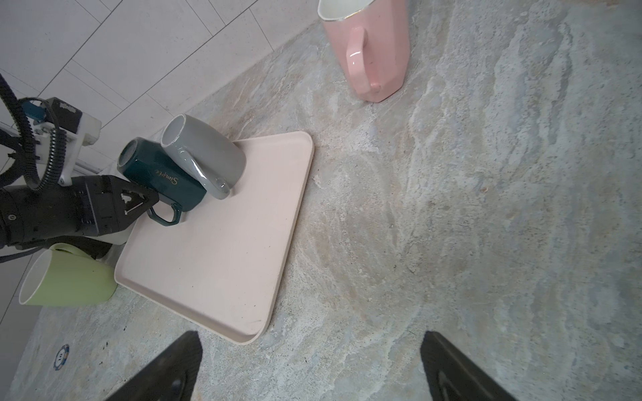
[request] Is the pixel column number of the close mug at (145, 164) lower than that of the image's centre column?
[reply] yes
[request] Relative to the pink mug at (366, 25), does the close mug at (145, 164) belong to the foreground or the background of the shot?
[reply] the background
[request] Would pulling the lime green mug at (68, 279) toward the pink mug at (366, 25) mean dragging it to the right in the image?
[reply] yes
[request] To grab the lime green mug at (68, 279) from the side while staying clear of the grey mug at (197, 146), approach from its right or left side, camera's view?
[reply] left
[request] Which side of the image, left or right, is nearer to the close mug at (145, 164)?
[reply] left
[request] If someone denied that the close mug at (145, 164) is nearer the camera than the pink mug at (366, 25), would they be wrong or right?
[reply] right
